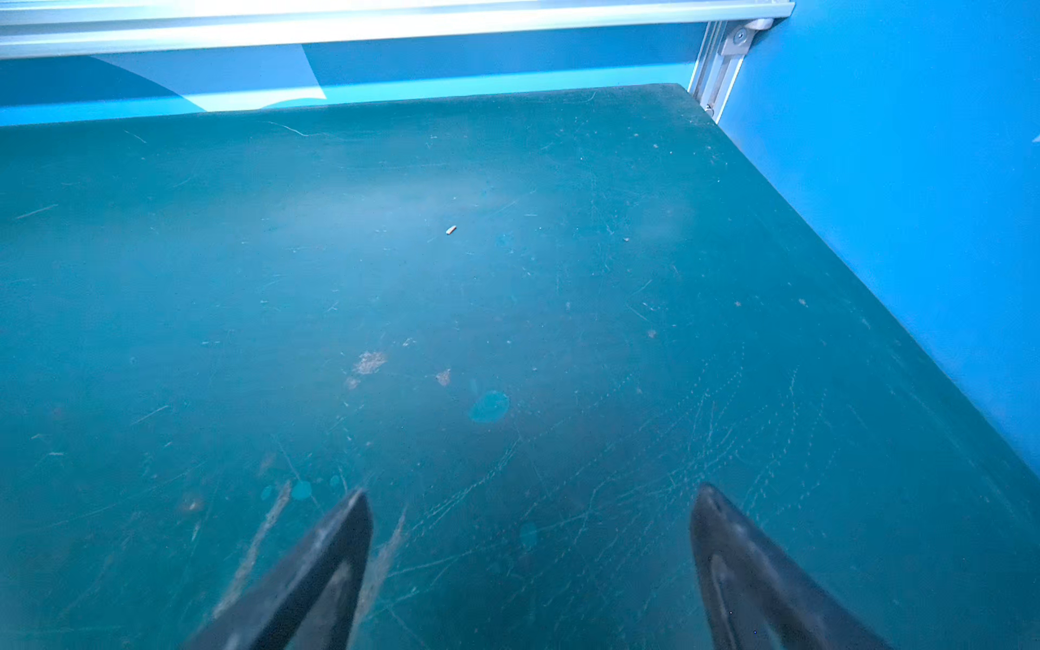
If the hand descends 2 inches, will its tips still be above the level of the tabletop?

Yes.

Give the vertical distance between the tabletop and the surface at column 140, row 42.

It's 2.4 inches up.

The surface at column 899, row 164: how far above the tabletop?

Its height is 1.2 inches.

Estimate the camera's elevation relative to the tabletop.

It's 6.6 inches up.

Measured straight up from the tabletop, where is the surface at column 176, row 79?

Its height is 0.8 inches.

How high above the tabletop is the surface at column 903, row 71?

It's 2.8 inches up.

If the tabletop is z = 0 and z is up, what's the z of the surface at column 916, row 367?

Its height is 0.0 inches.

